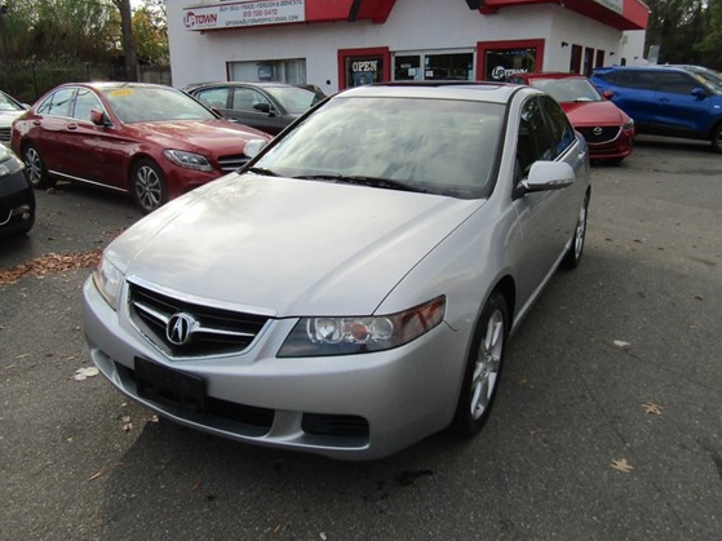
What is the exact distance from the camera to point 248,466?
2628mm

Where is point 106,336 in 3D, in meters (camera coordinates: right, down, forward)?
(-1.10, 0.28, 2.57)

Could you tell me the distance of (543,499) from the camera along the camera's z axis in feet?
8.12

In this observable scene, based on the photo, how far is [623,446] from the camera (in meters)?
2.84

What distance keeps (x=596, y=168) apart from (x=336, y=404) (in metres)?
10.4

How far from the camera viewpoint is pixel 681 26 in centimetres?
6261

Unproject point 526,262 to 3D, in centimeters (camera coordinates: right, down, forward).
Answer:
(90, -4, 329)

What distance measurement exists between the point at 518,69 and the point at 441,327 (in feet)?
50.4

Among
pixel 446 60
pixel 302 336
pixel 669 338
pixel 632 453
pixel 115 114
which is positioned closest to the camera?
pixel 302 336

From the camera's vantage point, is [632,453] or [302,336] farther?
[632,453]

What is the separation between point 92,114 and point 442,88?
4.96m

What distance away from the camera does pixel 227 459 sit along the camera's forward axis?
267cm

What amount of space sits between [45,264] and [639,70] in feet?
43.5

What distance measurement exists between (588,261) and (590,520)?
12.2 feet

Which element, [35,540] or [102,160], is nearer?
[35,540]

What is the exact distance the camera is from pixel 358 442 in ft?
7.36

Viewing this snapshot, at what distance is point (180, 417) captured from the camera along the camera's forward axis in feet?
7.86

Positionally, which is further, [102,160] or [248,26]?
[248,26]

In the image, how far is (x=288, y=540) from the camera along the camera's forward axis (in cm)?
223

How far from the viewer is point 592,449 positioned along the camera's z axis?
281 centimetres

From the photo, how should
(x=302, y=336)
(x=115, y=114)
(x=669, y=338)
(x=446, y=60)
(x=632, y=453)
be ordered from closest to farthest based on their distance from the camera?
(x=302, y=336)
(x=632, y=453)
(x=669, y=338)
(x=115, y=114)
(x=446, y=60)

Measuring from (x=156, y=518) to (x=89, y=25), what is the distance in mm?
37066

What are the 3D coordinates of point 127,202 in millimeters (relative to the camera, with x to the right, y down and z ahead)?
(-3117, -912, 7891)
